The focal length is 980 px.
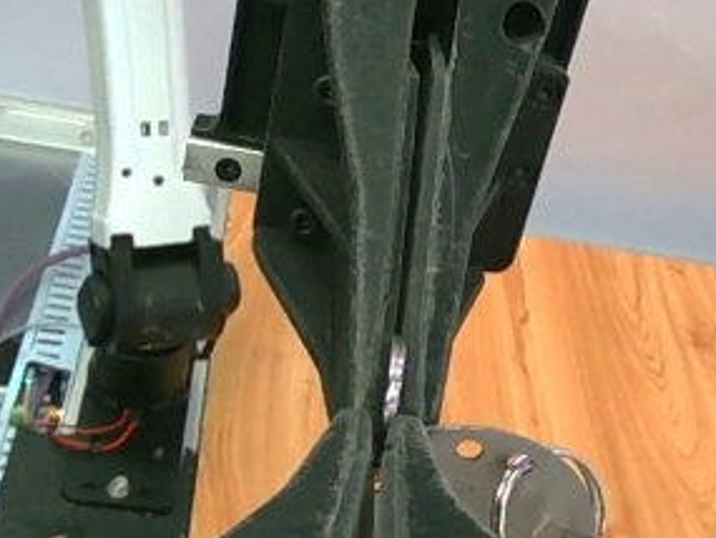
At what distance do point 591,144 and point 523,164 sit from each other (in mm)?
736

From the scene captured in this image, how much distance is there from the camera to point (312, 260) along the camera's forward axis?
204 millimetres

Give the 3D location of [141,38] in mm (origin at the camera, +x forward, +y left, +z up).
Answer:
(548, 117, 125)

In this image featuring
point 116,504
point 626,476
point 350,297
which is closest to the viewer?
point 350,297

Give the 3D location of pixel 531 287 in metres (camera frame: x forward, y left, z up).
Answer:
(0.861, -0.155, -0.017)

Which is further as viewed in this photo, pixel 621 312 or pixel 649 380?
pixel 621 312

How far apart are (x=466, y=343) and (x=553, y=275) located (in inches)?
5.46

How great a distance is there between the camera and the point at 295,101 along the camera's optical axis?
202mm

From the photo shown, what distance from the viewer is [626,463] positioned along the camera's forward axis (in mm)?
733

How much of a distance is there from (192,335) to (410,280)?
0.454 metres

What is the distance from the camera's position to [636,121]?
0.903m

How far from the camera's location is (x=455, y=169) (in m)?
0.168

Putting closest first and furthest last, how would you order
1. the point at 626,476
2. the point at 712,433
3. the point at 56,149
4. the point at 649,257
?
1. the point at 626,476
2. the point at 712,433
3. the point at 56,149
4. the point at 649,257

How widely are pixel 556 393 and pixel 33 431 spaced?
15.37 inches

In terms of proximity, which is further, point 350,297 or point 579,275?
point 579,275

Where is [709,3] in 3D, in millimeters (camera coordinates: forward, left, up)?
(825, -301, 226)

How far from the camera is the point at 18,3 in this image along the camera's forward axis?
82.3cm

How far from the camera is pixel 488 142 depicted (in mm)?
171

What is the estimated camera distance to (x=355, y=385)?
154 millimetres

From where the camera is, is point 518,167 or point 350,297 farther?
point 518,167

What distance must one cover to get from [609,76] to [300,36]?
2.387ft

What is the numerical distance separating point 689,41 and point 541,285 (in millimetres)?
250

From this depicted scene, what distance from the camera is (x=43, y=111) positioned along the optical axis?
87.6 centimetres
